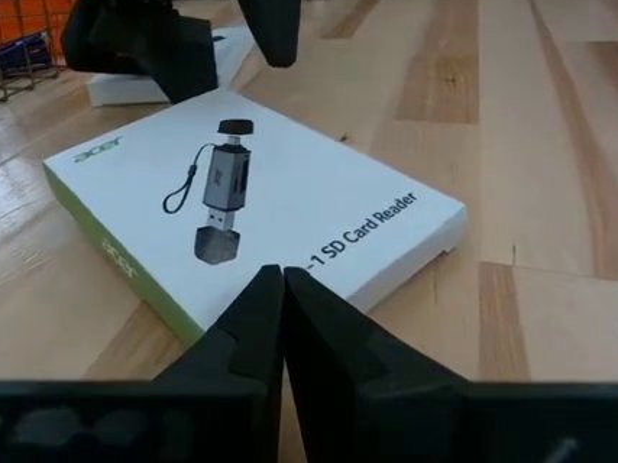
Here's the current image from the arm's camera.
Input: After going 5 cm forward, am I still short of the white box located at (339, 219)?
Output: no
Input: Please state the horizontal and vertical adjustment that aligns the gripper's axis with the white box located at (339, 219).
Output: 1.7 cm to the right and 0.7 cm up
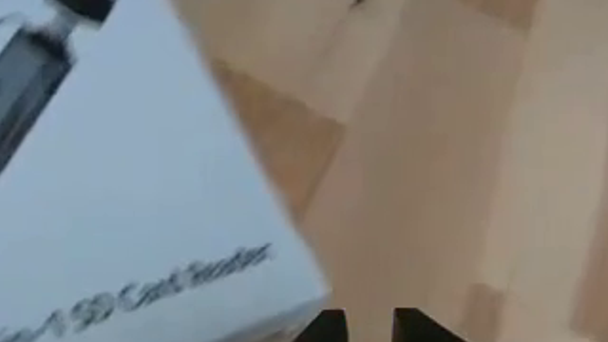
Input: Please state the horizontal and vertical adjustment that aligns the gripper's axis with the white box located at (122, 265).
Output: 4.6 cm to the left and 1.1 cm up
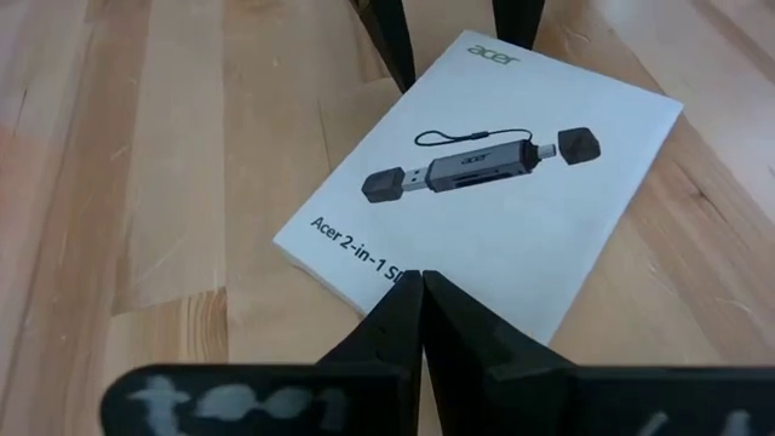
Input: Please state the horizontal and vertical adjustment that aligns the gripper's axis with the white box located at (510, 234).
Output: 2.7 cm to the right and 1.0 cm up
